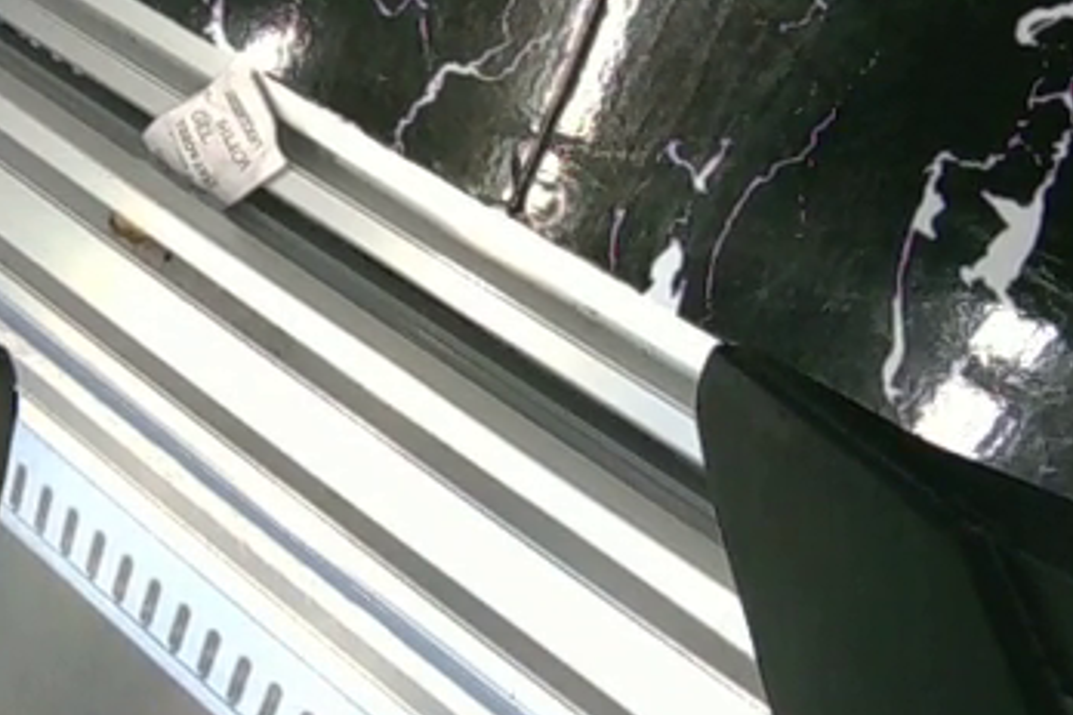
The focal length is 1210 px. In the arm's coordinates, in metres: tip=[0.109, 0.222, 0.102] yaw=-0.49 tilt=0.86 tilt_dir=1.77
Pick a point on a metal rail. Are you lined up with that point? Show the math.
Metal rail: at (386, 362)
Going straight down, the gripper lands at: (652, 228)
Error right in the picture ~ -0.059 m
Error up in the picture ~ -0.038 m
Picture right, in the arm's axes = (cos(yaw), sin(yaw)) = (cos(-0.49), sin(-0.49)) = (0.882, -0.471)
Picture up, in the arm's axes = (-sin(yaw), cos(yaw)) = (0.471, 0.882)
Move = error right * picture right + error up * picture up = -0.059 * (0.882, -0.471) + (-0.038) * (0.471, 0.882) = (-0.070, -0.006) m
Target = tip + move = (0.109, 0.222) + (-0.070, -0.006) = (0.039, 0.216) m
Distance to move = sqrt((-0.070)**2 + (-0.006)**2) = 0.070 m
Lined up (within 0.02 m)? 0.070 >= 0.02, so no
